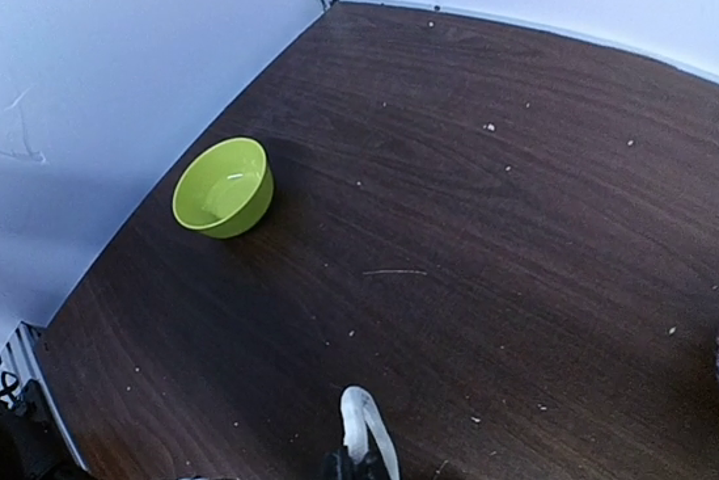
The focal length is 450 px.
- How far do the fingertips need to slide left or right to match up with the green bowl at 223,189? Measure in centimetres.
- Left: 14 centimetres.
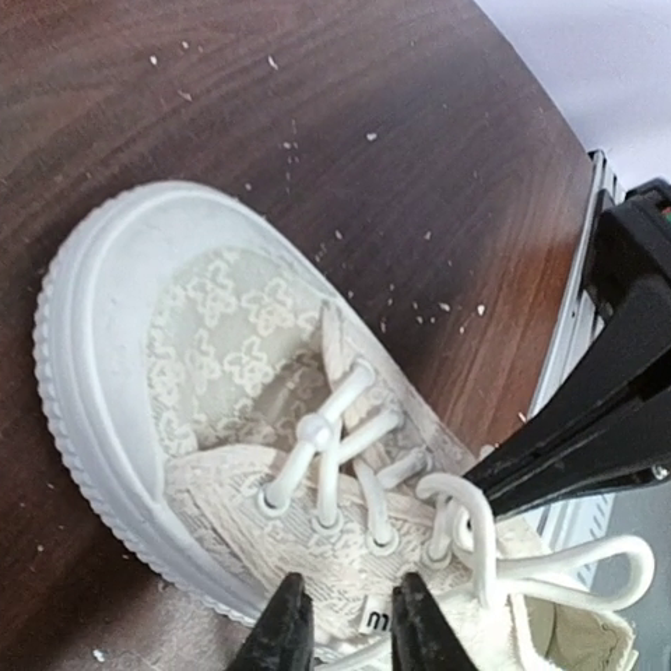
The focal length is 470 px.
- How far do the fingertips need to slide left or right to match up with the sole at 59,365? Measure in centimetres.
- Left: 7 centimetres.
